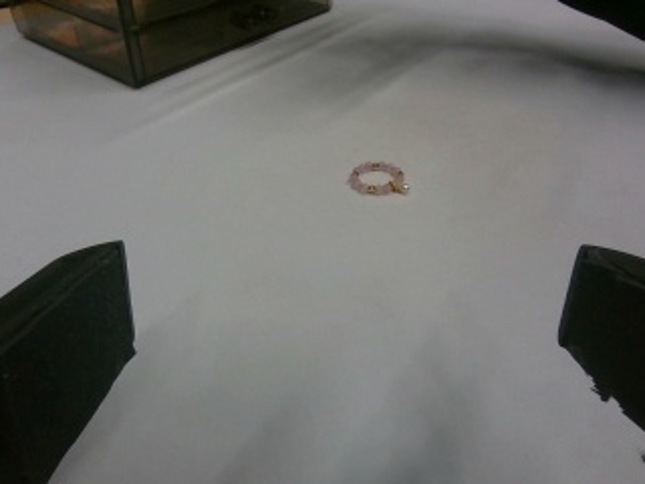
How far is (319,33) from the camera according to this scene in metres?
0.375

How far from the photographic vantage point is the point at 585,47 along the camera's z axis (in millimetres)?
406

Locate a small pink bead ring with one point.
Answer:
[377, 182]

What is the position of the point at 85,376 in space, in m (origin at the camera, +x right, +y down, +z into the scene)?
(-0.041, 0.023, 0.074)

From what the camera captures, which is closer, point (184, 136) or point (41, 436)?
point (41, 436)

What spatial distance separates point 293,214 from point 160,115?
0.116 m

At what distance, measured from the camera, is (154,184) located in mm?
209

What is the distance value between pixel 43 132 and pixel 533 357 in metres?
0.262

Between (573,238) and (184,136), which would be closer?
(573,238)

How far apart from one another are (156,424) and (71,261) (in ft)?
0.233

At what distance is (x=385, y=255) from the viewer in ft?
0.623

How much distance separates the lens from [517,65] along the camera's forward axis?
1.185ft

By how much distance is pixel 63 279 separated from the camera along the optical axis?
73mm

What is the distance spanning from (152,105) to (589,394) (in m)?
0.263

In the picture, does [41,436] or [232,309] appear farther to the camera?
[232,309]

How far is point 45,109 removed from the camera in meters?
0.250

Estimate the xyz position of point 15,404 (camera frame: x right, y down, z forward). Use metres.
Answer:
(-0.043, 0.023, 0.058)

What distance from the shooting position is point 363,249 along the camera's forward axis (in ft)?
0.627
